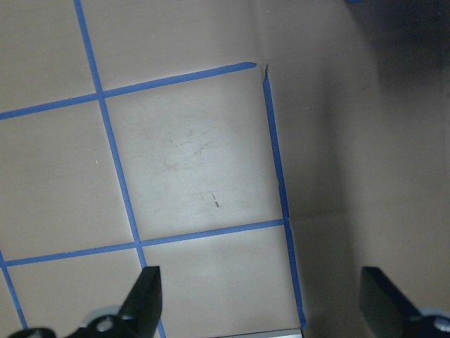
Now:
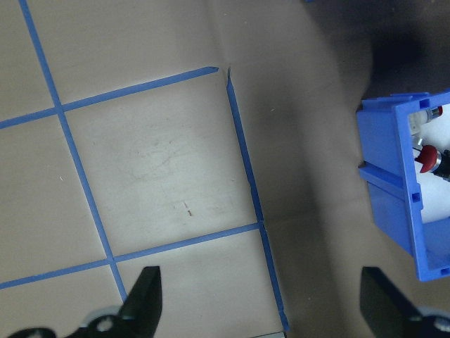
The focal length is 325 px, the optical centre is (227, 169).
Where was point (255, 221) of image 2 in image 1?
[281, 217]
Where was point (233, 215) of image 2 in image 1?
[260, 209]
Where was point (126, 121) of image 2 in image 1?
[162, 110]
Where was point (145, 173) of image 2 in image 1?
[177, 162]
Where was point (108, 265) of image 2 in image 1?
[135, 249]
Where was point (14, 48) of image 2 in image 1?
[62, 34]
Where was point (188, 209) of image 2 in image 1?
[216, 200]
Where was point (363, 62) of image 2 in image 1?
[404, 65]
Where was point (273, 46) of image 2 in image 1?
[313, 44]
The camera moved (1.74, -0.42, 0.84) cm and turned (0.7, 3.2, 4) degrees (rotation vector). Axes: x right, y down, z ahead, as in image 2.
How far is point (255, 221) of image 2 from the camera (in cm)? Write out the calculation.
Match in image 1: (281, 217)
Lens distortion: small
Corrected for the turn = (281, 217) rotated by (-0.7, -3.2, -4) degrees = (266, 217)
Shift in x = 266 - 255 = 11 px
Pixels from centre = 266 - 227 = 39 px
Depth = (focal length * move right - pixels from centre * move ahead) / shift = (325 * 1.74 - 39 * 0.84) / 11 = (565.5 - 32.76) / 11 = 532.74 / 11 = 48.4 cm
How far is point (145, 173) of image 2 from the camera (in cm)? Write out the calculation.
Match in image 1: (177, 162)
Lens distortion: small
Corrected for the turn = (177, 162) rotated by (-0.7, -3.2, -4) degrees = (158, 170)
Shift in x = 158 - 145 = 13 px
Pixels from centre = 158 - 227 = -69 px
Depth = (focal length * move right - pixels from centre * move ahead) / shift = (325 * 1.74 - (-69) * 0.84) / 13 = (565.5 - (-57.96)) / 13 = 623.46 / 13 = 48.0 cm
